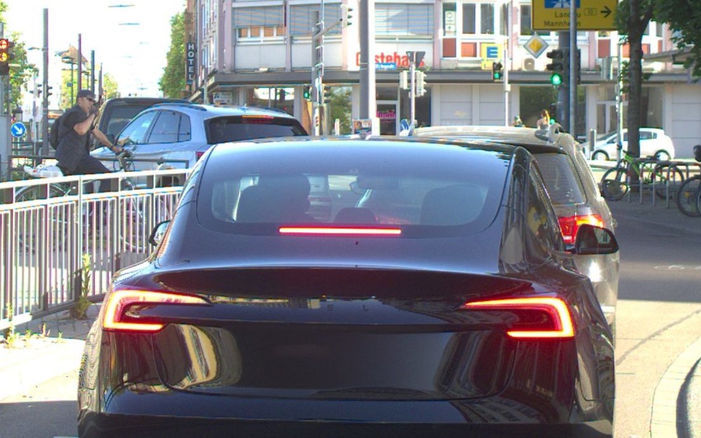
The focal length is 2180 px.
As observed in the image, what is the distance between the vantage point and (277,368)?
6912 mm

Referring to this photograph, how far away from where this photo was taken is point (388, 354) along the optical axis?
6.87 m

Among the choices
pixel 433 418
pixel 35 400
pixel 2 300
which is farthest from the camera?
pixel 2 300

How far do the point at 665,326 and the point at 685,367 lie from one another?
1.46 m

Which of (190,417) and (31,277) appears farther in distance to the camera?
(31,277)

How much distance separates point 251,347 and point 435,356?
1.91 ft

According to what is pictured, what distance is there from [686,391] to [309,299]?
583 cm

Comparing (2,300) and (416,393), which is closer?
(416,393)

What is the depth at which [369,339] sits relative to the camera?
6871 mm

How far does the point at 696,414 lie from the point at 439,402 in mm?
4946

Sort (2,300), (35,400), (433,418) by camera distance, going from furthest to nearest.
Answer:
(2,300) > (35,400) > (433,418)

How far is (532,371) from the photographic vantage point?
6832 millimetres

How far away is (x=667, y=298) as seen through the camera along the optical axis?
18.3m

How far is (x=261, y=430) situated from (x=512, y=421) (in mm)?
791

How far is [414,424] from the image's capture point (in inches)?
269

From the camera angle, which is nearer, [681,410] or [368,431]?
[368,431]

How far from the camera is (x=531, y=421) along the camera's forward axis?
7015mm

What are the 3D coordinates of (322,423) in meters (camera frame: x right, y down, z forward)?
(-0.09, 0.64, 6.92)

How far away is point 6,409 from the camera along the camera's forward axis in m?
11.2

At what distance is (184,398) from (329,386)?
1.54 ft

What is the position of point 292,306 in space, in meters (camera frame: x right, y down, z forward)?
(-0.18, 0.27, 6.87)

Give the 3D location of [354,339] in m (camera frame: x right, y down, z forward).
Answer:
(0.01, 0.38, 6.87)

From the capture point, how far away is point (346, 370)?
22.5 ft
